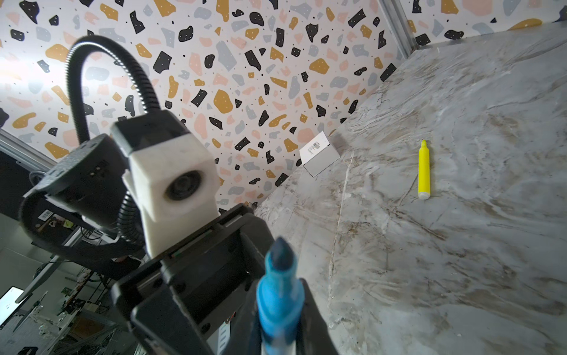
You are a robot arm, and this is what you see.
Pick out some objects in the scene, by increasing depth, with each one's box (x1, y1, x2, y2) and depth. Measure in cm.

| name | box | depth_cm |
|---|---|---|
| yellow marker | [418, 140, 430, 200] | 31.0 |
| white cardboard box | [300, 131, 340, 177] | 52.8 |

